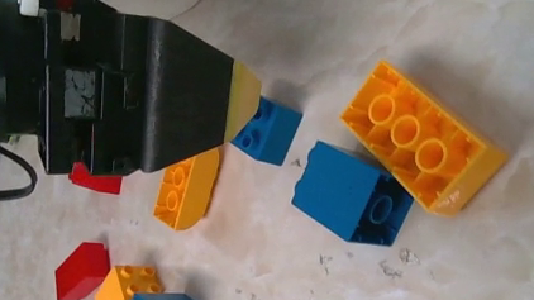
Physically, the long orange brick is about 6.6 cm in length.
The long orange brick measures 3.1 cm across.
